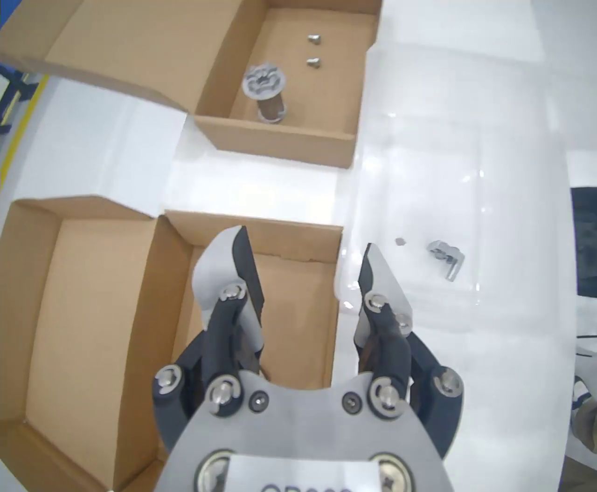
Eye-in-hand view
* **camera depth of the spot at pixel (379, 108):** 0.327 meters
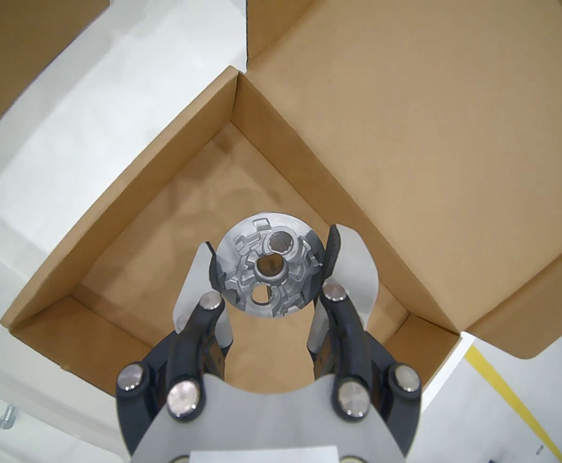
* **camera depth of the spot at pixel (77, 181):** 0.180 meters
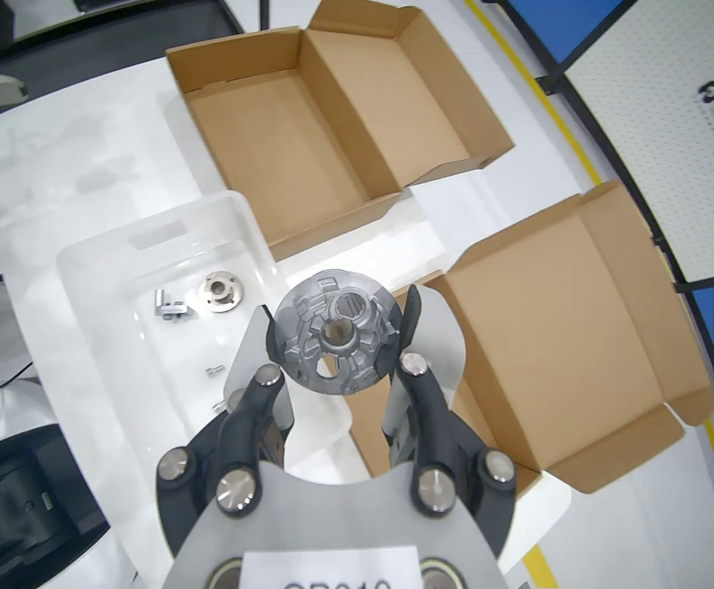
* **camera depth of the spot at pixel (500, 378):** 0.360 meters
